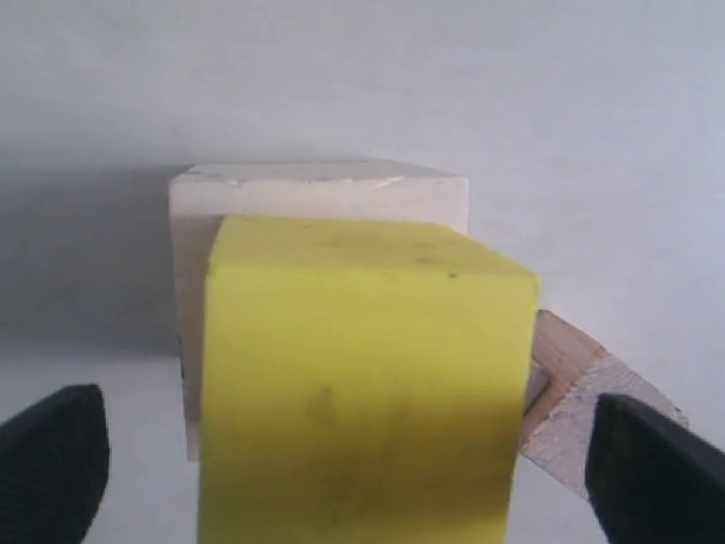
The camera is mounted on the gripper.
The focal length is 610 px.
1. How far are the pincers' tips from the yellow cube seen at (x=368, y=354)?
around 0.024 metres
